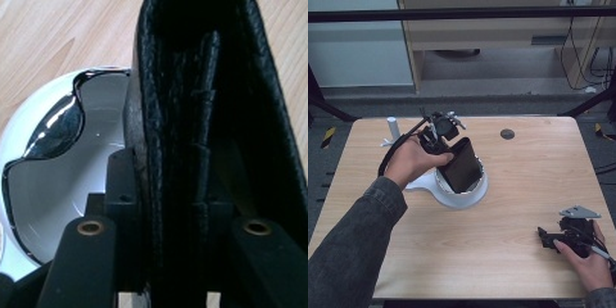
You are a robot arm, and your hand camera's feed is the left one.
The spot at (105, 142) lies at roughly 270 millimetres from the camera.
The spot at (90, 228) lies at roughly 74 millimetres from the camera.
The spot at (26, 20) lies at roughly 307 millimetres from the camera.
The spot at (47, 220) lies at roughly 235 millimetres from the camera.
